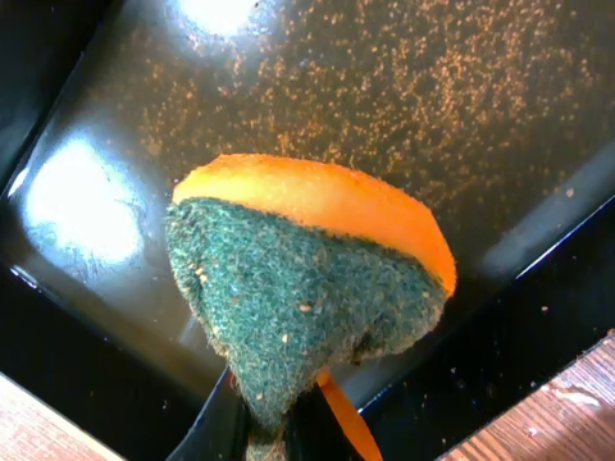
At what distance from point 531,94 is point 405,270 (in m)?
0.102

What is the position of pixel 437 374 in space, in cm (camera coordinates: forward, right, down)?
(16.4, 4.9, 5.5)

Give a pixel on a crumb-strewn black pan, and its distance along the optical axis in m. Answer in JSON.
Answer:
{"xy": [437, 104], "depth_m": 0.145}

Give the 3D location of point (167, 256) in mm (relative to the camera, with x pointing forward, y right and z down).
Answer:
(164, -57, 11)

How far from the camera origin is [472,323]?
6.58 inches

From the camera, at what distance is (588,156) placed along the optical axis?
0.491 feet

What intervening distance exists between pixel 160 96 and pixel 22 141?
0.056m

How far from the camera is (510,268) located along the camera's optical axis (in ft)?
0.534

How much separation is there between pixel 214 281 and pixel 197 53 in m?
0.101

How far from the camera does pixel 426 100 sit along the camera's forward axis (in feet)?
0.474

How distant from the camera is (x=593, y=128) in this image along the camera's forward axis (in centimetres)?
14.7

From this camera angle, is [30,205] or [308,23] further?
[30,205]

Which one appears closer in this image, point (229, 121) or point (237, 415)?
point (237, 415)

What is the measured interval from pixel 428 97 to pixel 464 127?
0.016 meters

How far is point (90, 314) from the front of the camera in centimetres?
17.4

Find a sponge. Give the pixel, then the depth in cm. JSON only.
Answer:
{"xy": [300, 295], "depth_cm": 6.8}

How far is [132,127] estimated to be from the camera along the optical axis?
0.149 m

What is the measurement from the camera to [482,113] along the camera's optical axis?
0.146 meters
